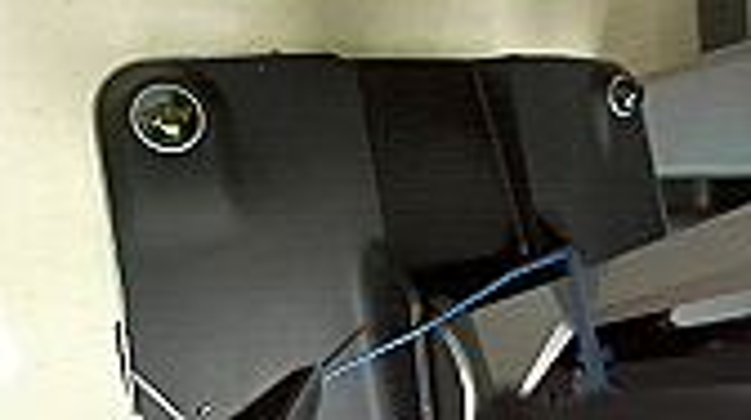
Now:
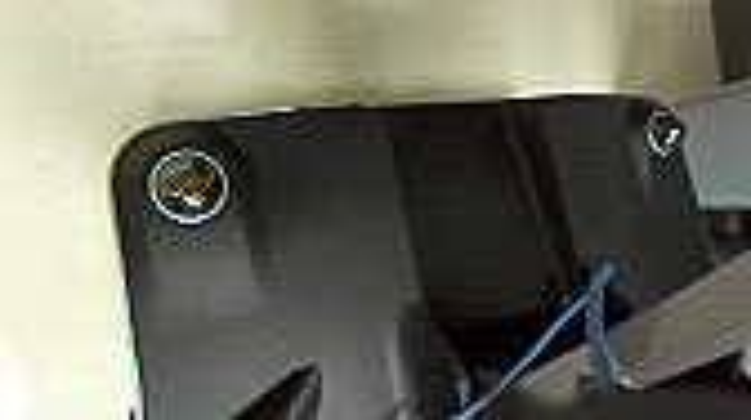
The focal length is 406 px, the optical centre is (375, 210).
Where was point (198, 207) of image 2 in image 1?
[176, 136]
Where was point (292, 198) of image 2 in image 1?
[266, 137]
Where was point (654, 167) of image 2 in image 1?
[613, 128]
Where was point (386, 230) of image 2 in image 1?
[354, 170]
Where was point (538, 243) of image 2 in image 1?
[500, 194]
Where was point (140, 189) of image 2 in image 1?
[122, 118]
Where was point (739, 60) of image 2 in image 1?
[719, 36]
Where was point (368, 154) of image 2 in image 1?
[339, 100]
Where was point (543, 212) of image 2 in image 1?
[505, 165]
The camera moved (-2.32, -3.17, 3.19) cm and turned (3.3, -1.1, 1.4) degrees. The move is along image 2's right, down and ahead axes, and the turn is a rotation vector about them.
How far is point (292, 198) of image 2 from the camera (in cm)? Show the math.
Same point in image 1: (266, 137)
Lens distortion: small
With the camera's turn undone = (266, 137) rotated by (-3.3, 1.1, -1.4) degrees = (274, 164)
Disparity in y = 164 − 198 = -34 px
Pixels from centre = 164 − 210 = -46 px
Depth = (focal length × move down − pixels from centre × move ahead) / disparity = (406 × (-3.17) − (-46) × 3.19) / (-34) = (-1287.02 − (-146.74)) / (-34) = -1140.28 / (-34) = 33.5 cm
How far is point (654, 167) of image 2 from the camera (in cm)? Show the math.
Same point in image 1: (613, 128)
Lens distortion: small
With the camera's turn undone = (613, 128) rotated by (-3.3, 1.1, -1.4) degrees = (619, 145)
Disparity in x = 619 − 654 = -35 px
Pixels from centre = 619 − 375 = 244 px
Depth = (focal length × move right − pixels from centre × move ahead) / disparity = (406 × (-2.32) − 244 × 3.19) / (-35) = (-941.92 − 778.36) / (-35) = -1720.28 / (-35) = 49.2 cm
